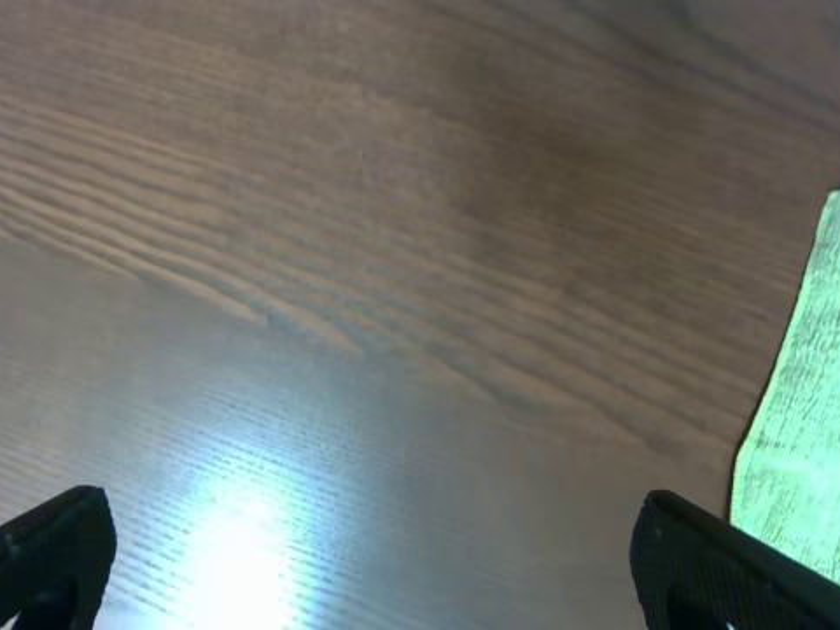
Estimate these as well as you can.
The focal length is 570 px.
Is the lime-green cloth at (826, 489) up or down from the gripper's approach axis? Down.
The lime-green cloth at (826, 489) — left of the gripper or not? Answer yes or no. No
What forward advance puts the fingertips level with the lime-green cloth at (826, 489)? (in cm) Approximately 16.2 centimeters.
